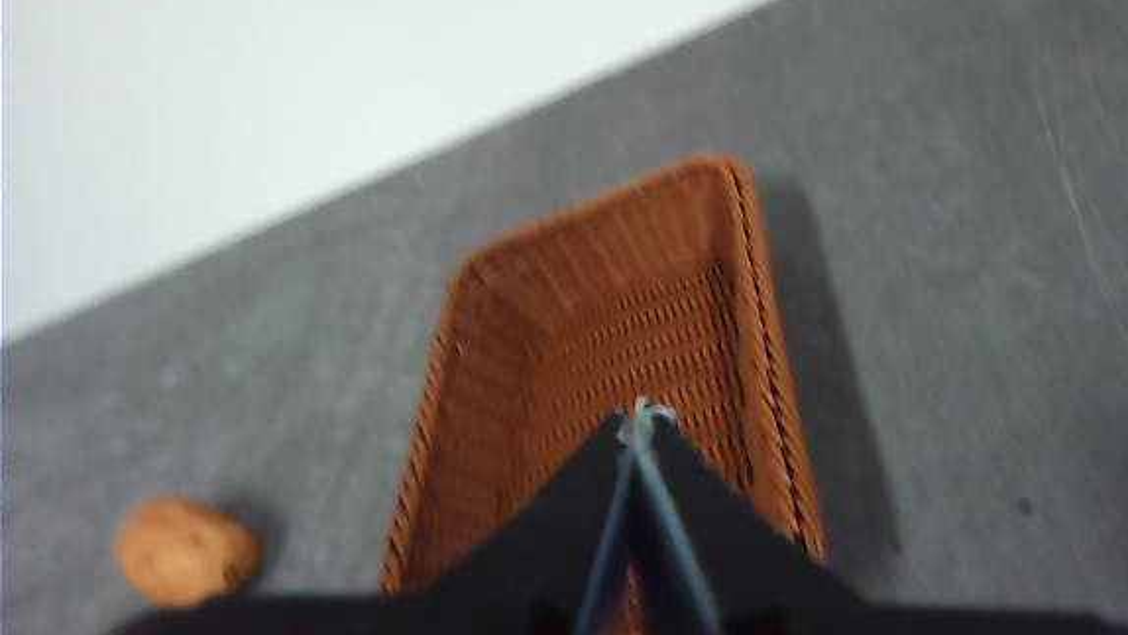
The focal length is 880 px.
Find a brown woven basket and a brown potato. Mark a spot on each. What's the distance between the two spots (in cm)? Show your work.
Brown woven basket: pixel (635, 291), depth ≈ 52.1 cm
Brown potato: pixel (181, 551), depth ≈ 49.0 cm
Offset across the image ≈ 28.7 cm
Depth offset = 52.1 - 49.0 = 3.1 cm
Distance = √(offset across the image² + depth offset²) = √(28.7² + 3.1²) = 28.9 cm
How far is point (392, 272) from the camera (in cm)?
69.5
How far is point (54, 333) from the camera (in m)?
0.895
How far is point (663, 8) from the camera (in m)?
0.757
